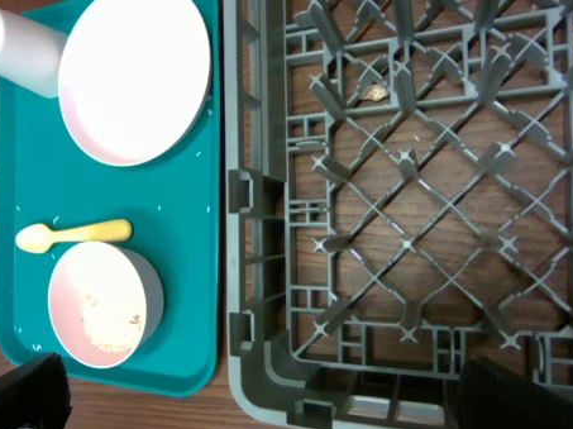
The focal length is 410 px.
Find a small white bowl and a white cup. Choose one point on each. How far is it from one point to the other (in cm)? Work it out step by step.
Small white bowl: at (101, 271), depth ~ 41.1 cm
White cup: at (14, 44), depth ~ 39.4 cm
Gap in the image plane ~ 23.5 cm
Depth gap = 41.1 - 39.4 = 1.7 cm
Distance = sqrt(gap in the image plane**2 + depth gap**2) = sqrt(23.5**2 + 1.7**2) = 23.6 cm
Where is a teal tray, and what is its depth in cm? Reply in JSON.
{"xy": [58, 189], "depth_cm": 46.6}
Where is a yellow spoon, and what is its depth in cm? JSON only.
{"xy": [36, 238], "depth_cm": 45.7}
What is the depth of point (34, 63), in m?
0.42
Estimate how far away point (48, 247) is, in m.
0.46
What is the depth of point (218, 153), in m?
0.38
